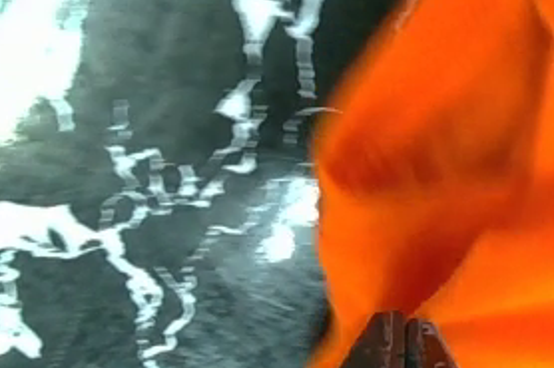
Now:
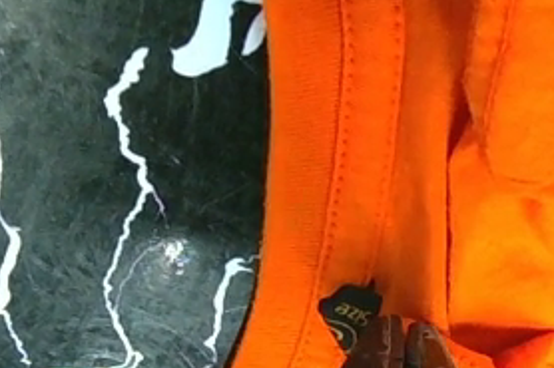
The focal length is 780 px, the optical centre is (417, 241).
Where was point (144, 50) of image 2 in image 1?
out of view
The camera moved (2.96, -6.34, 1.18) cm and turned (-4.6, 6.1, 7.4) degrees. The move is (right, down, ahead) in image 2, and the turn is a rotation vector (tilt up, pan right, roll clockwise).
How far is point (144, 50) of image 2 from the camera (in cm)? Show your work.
Match in image 1: out of view, so can't triangulate
Depth by eye: about 12.4 cm
